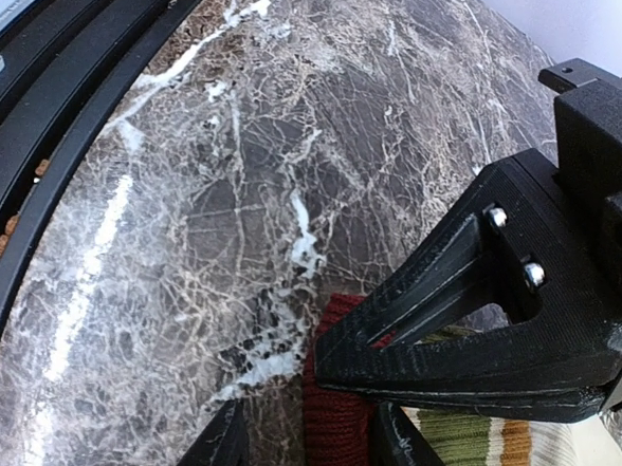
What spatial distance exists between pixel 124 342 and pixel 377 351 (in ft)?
0.232

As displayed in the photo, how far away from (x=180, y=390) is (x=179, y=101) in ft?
0.341

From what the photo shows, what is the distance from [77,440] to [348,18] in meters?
0.244

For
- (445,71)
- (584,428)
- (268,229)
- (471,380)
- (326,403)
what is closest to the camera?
(471,380)

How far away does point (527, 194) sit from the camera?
78 mm

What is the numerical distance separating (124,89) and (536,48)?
47.0 centimetres

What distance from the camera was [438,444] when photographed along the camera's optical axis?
0.108 metres

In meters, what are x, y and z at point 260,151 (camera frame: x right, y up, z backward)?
(-0.019, 0.031, -0.135)

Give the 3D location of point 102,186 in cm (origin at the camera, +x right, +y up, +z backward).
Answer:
(-6.9, 1.5, -10.6)

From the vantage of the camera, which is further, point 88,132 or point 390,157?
point 390,157

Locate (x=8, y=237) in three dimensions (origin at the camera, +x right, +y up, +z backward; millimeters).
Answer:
(-97, -1, -89)

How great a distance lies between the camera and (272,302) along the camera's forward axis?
114mm

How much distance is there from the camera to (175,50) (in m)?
0.138

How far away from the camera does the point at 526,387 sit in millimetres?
62

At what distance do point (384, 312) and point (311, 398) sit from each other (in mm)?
37

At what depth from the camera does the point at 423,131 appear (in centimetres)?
17.9

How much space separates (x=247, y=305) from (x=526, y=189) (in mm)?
87

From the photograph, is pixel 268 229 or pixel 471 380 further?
pixel 268 229

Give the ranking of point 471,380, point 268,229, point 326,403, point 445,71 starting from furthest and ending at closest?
point 445,71 → point 268,229 → point 326,403 → point 471,380

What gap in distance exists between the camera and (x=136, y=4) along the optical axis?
0.140 meters

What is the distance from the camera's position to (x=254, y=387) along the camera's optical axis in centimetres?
10.2

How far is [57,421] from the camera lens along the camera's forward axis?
75 millimetres

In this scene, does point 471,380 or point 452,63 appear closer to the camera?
point 471,380
